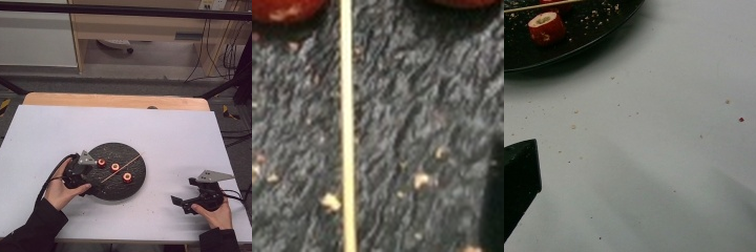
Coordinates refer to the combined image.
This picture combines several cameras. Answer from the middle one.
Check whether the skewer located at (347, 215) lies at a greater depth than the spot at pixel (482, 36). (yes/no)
no
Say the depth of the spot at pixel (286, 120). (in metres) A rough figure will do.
0.14 m.
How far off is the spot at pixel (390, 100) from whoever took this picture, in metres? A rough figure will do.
0.15 m from the camera.
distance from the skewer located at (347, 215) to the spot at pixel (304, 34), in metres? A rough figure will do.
About 0.05 m apart.
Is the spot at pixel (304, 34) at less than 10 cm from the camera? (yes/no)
no
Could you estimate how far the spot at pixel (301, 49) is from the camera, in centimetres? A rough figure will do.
15 cm, roughly.
